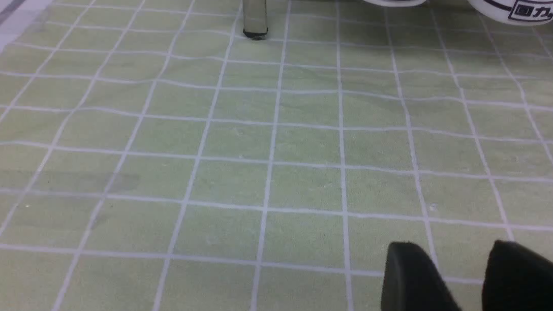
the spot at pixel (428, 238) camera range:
0.265 meters
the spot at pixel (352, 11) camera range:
0.467 meters
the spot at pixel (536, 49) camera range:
0.426 meters
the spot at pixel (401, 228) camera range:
0.269 meters
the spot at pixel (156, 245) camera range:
0.254 meters
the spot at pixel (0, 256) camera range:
0.245 meters
